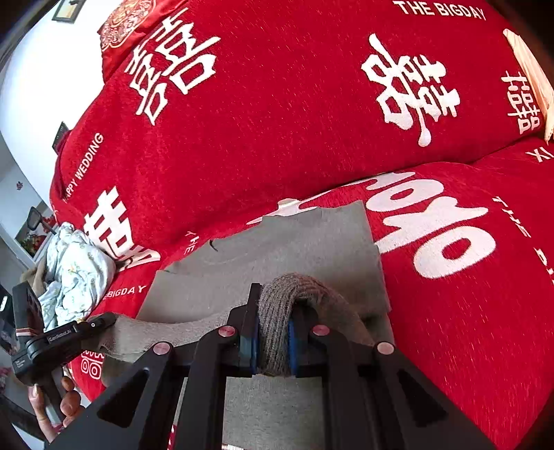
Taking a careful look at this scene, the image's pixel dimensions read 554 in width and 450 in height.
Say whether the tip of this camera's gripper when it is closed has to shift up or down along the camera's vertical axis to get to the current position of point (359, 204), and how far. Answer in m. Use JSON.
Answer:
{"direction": "up", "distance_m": 0.082}

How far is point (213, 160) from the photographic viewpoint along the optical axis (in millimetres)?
359

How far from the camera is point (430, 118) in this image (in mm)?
242

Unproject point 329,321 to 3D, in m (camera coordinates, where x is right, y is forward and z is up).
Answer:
(0.034, 0.118, -0.051)

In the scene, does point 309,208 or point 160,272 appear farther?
point 160,272

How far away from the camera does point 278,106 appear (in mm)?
295

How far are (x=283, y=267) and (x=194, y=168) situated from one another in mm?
254

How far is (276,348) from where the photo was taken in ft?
0.278

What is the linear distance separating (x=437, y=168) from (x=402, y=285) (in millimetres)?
257

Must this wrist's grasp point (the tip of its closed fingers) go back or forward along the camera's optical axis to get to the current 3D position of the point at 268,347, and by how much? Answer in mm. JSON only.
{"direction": "back", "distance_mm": 44}

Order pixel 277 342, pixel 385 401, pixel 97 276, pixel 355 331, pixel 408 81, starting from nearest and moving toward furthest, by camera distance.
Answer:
pixel 385 401
pixel 277 342
pixel 355 331
pixel 408 81
pixel 97 276

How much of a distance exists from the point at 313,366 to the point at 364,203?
0.298 meters

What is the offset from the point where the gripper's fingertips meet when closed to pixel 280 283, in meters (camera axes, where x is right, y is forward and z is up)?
(0.003, -0.023, 0.013)

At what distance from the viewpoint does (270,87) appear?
0.935 ft

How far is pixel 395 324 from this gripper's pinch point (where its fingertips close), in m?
0.125

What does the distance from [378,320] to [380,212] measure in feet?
0.574

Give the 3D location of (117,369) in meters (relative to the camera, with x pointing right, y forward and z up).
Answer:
(-0.202, 0.182, -0.174)

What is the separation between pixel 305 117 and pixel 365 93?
10.7 cm

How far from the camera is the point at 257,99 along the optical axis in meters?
0.296

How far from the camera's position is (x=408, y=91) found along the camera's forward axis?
23.2 cm

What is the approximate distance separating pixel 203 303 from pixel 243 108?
31.9 centimetres

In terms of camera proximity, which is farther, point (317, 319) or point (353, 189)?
point (353, 189)

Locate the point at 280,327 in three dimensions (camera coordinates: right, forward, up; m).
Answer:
(0.004, 0.089, -0.041)

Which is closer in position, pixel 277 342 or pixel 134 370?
pixel 134 370

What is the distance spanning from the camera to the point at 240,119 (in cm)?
31.6

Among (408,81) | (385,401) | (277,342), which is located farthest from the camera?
(408,81)

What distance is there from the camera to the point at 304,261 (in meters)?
0.263
